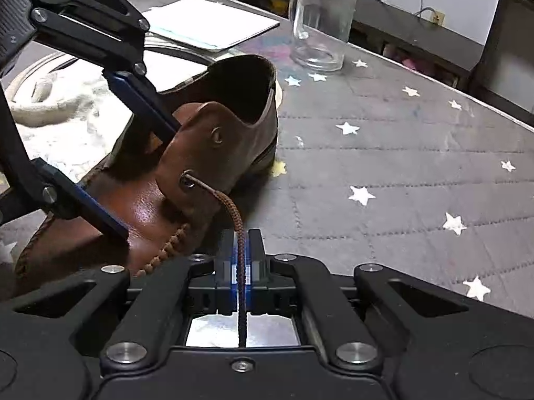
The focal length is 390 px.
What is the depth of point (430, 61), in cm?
172.3
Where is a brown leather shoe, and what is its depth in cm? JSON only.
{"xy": [226, 109], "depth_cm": 22.1}
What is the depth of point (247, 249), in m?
0.12
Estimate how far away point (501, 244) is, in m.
0.28
